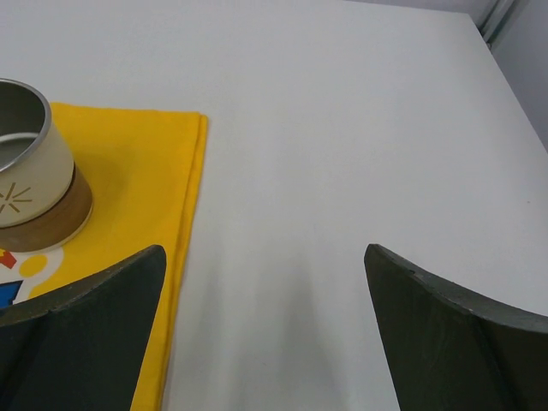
Operator: How far must the end effector move forward until its tips are level with the cloth at x=139, y=157?
Robot: around 0.123 m
Operator: Distance of the cup at x=46, y=200 from the lens?
Robot: around 0.186 m
Operator: which way to nudge the arm for the cloth at x=139, y=157, left or right
Robot: left
